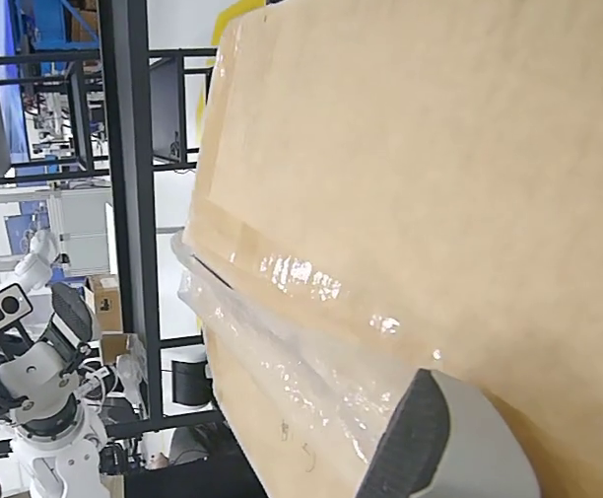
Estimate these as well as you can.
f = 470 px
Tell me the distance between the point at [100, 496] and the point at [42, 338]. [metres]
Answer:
Approximately 0.224 meters.
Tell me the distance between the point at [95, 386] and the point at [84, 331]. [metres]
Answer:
Approximately 0.128 meters.
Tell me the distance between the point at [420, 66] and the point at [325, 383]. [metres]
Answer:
Approximately 0.092 meters.
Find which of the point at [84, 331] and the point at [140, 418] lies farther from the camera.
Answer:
The point at [140, 418], it's more distant.
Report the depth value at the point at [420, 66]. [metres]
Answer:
That's 0.135 meters.
